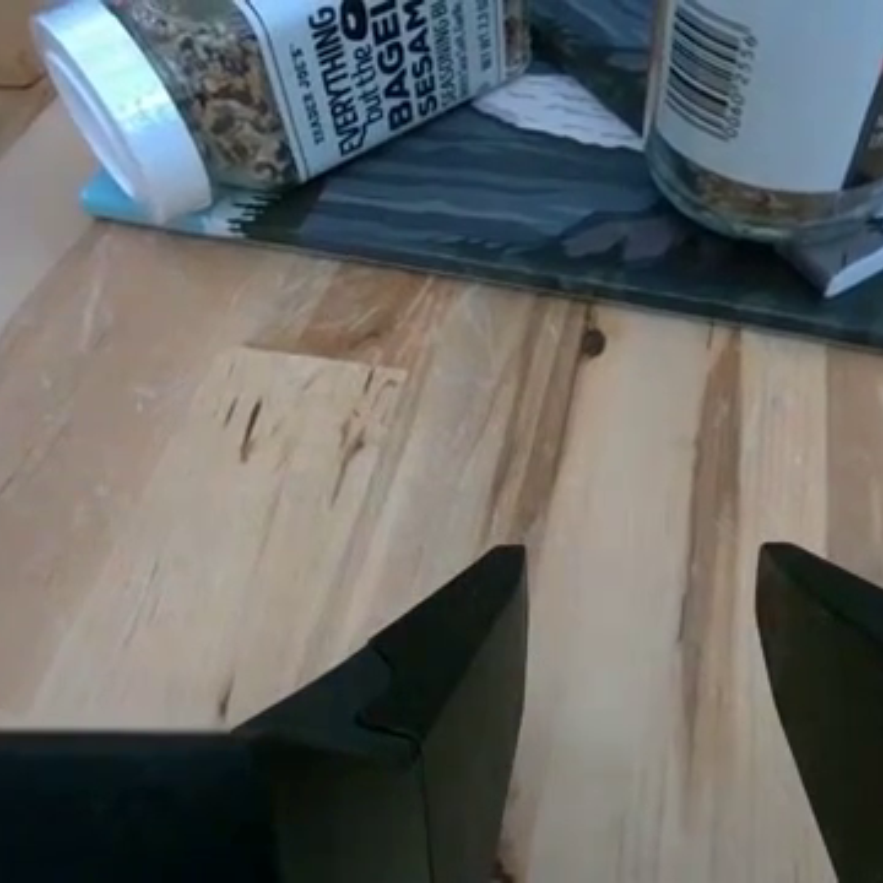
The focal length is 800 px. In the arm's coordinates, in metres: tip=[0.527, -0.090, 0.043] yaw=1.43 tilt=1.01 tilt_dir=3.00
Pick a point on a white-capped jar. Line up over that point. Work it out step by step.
White-capped jar: pixel (251, 72)
Going straight down, the gripper lands at: (613, 675)
Error right in the picture ≈ -0.072 m
Error up in the picture ≈ 0.110 m
Picture right, in the arm's axes = (cos(yaw), sin(yaw)) = (cos(1.43), sin(1.43)) = (0.140, 0.990)
Picture up, in the arm's axes = (-sin(yaw), cos(yaw)) = (-0.990, 0.140)
Move = error right × picture right + error up × picture up = -0.072 × (0.140, 0.990) + 0.110 × (-0.990, 0.140) = (-0.119, -0.056) m
Target = tip + move = (0.527, -0.090) + (-0.119, -0.056) = (0.408, -0.146) m
Distance to move = √((-0.119)² + (-0.056)²) = 0.132 m
Lined up before the move (within 0.02 m)? 0.132 ≥ 0.02, so no
